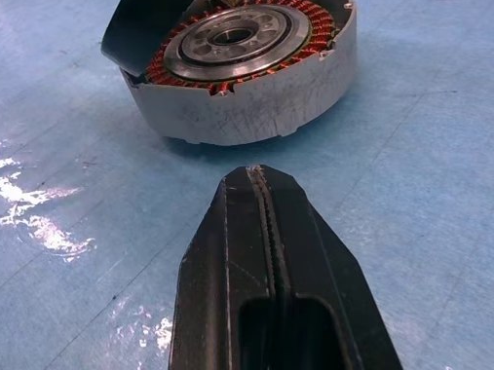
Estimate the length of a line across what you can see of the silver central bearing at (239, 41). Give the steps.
Actual size ≈ 6.0 cm
Endpoints: (163, 62), (310, 23)
Apparent size = √((310 − 163)² + (62 − 23)²) = 152 px
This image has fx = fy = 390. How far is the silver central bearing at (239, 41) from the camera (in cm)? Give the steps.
Distance from the camera = focal length × actual size ÷ apparent size = 390 × 6.0 ÷ 152 = 15.4 cm
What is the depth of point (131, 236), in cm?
13.4
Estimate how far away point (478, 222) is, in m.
0.110
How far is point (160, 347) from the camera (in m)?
0.105
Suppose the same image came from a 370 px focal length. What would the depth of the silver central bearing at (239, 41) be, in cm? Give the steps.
Distance from the camera = focal length × actual size ÷ apparent size = 370 × 6.0 ÷ 152 = 14.6 cm
